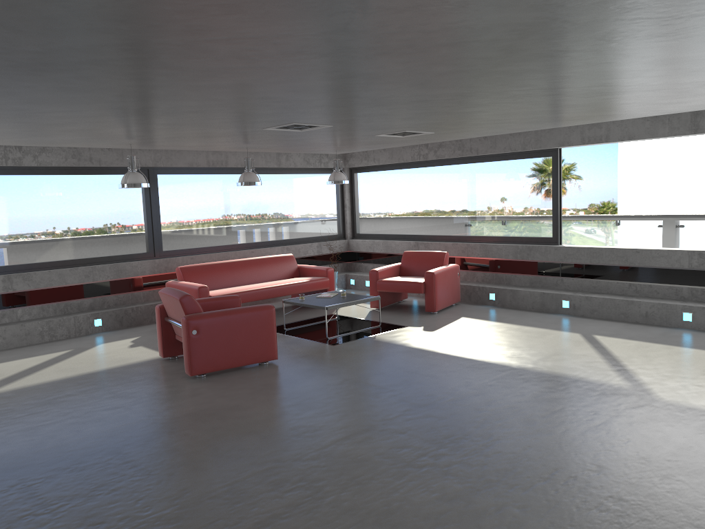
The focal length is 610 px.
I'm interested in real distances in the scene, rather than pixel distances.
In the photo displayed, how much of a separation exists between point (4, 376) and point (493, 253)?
7.28 m

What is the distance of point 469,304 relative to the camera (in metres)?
10.1

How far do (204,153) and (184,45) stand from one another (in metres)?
7.51

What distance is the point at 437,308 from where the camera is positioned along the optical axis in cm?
938

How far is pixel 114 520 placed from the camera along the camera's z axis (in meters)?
3.59

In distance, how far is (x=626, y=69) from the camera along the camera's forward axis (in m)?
4.29

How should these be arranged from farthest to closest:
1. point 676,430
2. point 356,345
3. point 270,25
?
point 356,345
point 676,430
point 270,25

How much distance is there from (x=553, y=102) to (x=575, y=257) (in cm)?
399

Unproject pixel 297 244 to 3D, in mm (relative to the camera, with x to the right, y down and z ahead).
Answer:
(-1084, -384, 11945)

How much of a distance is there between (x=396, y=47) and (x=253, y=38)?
80 cm

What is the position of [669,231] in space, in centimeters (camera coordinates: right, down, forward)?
(540, -56, 1040)

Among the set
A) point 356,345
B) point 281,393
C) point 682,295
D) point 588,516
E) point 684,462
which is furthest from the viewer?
point 682,295

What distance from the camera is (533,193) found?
32.2 ft

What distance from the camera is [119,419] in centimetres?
529

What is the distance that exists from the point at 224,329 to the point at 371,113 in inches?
107

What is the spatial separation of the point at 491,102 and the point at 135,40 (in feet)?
11.5

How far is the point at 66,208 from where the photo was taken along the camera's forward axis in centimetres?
909

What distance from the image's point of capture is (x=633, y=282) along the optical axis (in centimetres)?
861

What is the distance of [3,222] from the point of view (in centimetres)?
853

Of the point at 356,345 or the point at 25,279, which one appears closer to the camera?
the point at 356,345

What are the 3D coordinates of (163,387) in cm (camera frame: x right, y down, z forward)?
(-191, 124, 618)

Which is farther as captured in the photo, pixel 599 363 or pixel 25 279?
pixel 25 279

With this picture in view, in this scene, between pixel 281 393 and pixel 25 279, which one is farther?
pixel 25 279
